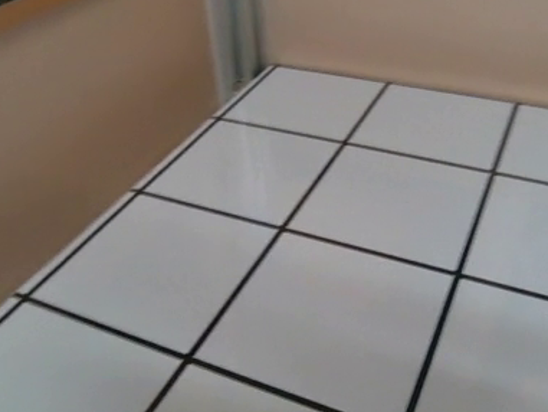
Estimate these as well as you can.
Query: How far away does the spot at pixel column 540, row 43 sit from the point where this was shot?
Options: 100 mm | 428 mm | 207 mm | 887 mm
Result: 428 mm
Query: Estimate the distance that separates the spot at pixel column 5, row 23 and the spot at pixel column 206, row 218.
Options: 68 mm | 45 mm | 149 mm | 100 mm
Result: 149 mm
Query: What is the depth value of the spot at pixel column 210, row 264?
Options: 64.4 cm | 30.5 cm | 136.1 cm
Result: 30.5 cm
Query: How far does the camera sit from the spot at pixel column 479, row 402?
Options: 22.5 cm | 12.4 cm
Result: 22.5 cm
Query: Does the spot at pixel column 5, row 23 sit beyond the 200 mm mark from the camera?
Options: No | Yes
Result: Yes
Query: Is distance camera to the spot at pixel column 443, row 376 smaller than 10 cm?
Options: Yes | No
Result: No
